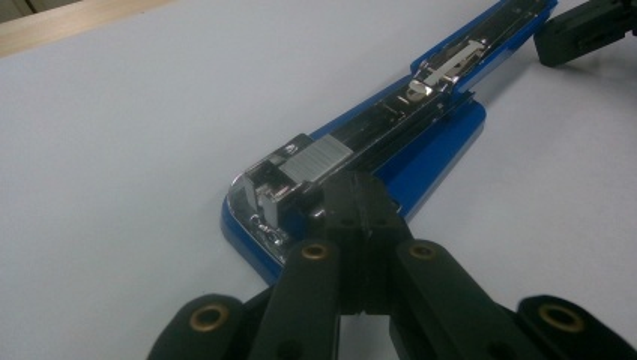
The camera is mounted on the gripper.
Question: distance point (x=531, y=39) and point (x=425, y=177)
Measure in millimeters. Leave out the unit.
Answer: 167

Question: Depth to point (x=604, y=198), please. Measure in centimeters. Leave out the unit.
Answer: 14.4

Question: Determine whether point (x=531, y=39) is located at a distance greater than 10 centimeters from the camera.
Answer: yes

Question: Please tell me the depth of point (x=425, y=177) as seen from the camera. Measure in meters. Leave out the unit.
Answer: 0.136

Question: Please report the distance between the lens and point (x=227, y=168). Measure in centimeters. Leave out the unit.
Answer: 14.8

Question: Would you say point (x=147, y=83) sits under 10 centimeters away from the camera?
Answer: no

